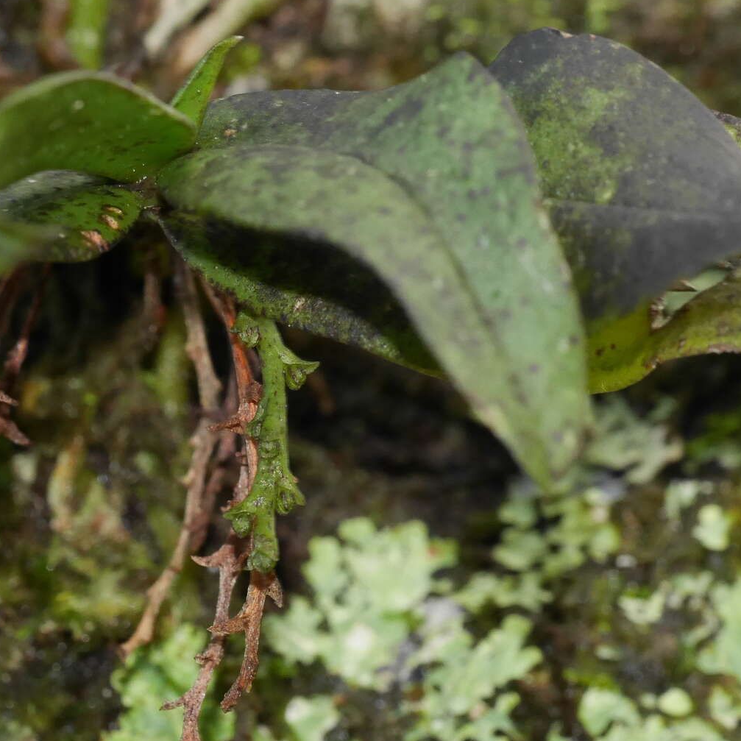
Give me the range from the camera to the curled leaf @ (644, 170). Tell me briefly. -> The curled leaf @ (644, 170) has a depth from the camera of 0.097 m.
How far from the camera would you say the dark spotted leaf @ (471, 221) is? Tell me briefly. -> The estimated depth of the dark spotted leaf @ (471, 221) from the camera is 0.090 m.
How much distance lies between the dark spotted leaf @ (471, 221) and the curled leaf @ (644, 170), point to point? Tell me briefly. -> The dark spotted leaf @ (471, 221) and the curled leaf @ (644, 170) are 0.015 m apart.
